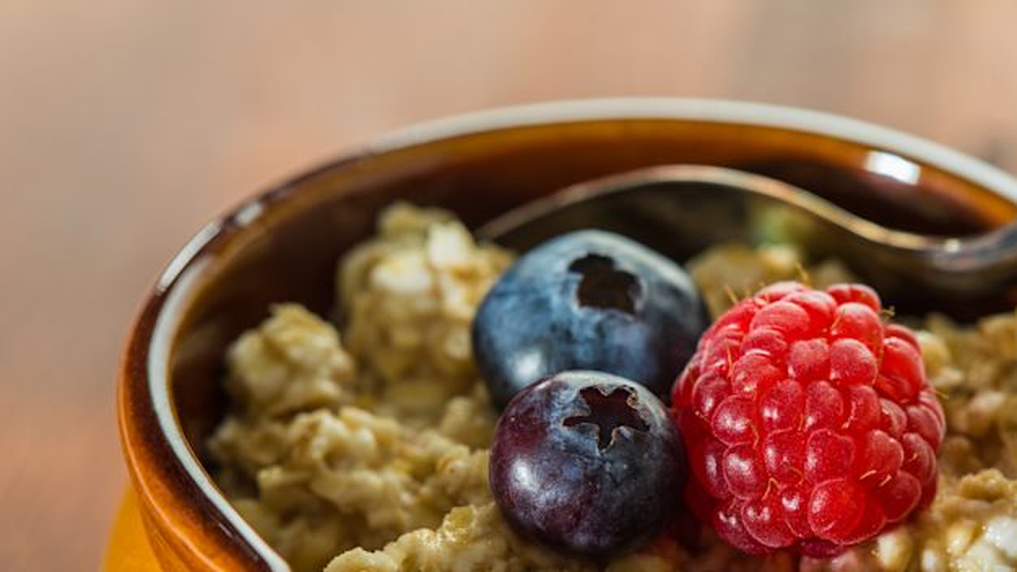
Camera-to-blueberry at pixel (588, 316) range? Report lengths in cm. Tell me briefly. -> Somewhere near 21.5 cm.
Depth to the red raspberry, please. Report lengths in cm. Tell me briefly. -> Close to 19.8 cm.
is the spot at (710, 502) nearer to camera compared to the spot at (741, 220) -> yes
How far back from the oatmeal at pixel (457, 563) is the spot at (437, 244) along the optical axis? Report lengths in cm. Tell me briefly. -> The spot at (437, 244) is 3.6 cm farther back.
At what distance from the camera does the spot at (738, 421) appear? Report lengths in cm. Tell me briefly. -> The depth is 20.0 cm.
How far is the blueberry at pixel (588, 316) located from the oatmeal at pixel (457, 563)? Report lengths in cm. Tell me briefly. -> Straight line: 2.8 cm.
